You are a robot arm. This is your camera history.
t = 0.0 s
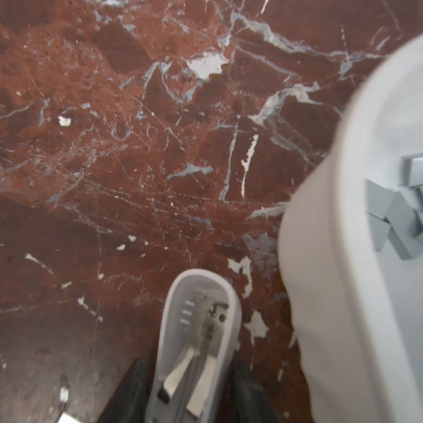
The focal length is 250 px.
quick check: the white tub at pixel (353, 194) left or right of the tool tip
right
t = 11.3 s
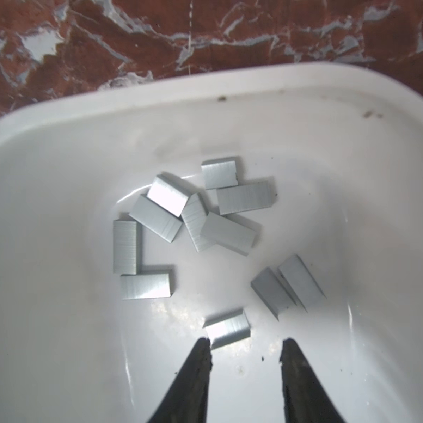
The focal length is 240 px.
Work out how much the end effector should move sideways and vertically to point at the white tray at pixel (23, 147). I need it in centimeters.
left 6.3 cm, up 7.3 cm
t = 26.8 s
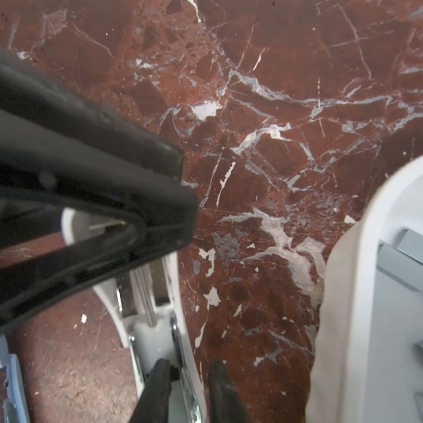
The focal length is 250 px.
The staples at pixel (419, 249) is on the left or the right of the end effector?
right
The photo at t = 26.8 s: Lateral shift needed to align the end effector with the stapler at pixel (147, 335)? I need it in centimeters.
left 1.3 cm
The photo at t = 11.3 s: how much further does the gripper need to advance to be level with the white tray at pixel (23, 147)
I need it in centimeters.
approx. 0.9 cm
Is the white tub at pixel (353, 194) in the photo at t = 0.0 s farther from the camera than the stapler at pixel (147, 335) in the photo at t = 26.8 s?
no
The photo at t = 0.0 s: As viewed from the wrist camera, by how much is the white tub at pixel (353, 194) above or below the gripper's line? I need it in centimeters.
up 7.0 cm
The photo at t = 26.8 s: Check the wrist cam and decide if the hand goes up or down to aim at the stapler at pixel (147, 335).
up
